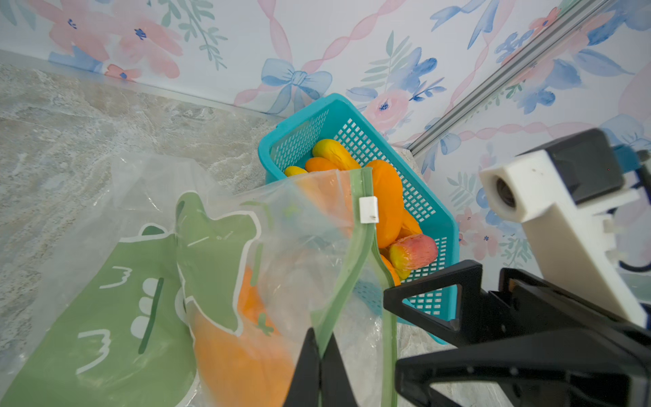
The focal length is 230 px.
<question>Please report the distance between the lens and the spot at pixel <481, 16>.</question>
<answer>around 44.9 centimeters</answer>
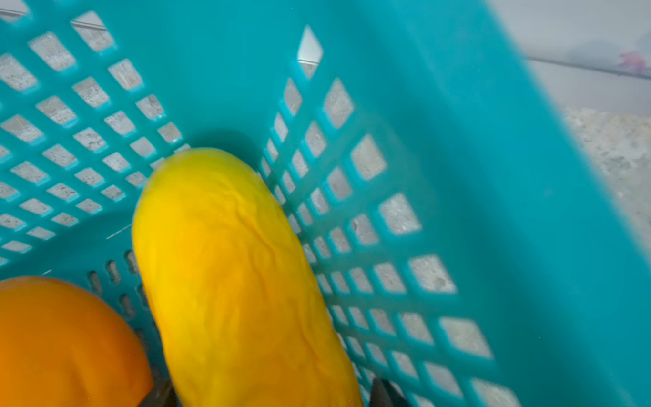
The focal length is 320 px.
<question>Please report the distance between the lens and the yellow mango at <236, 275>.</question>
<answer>around 8.8 centimeters</answer>
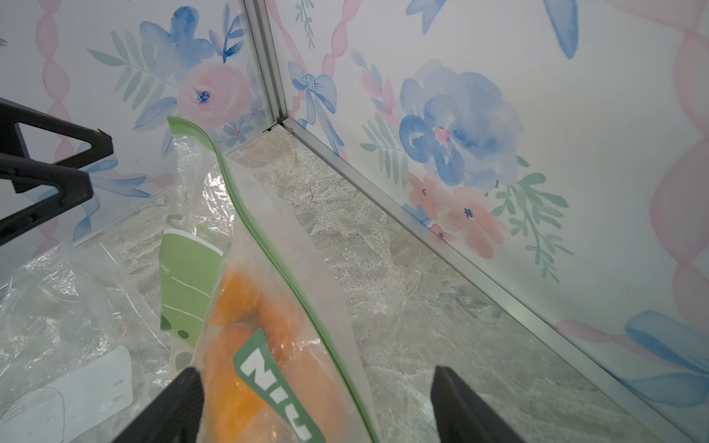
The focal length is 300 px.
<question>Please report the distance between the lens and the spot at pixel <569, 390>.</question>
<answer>around 34.0 centimeters</answer>
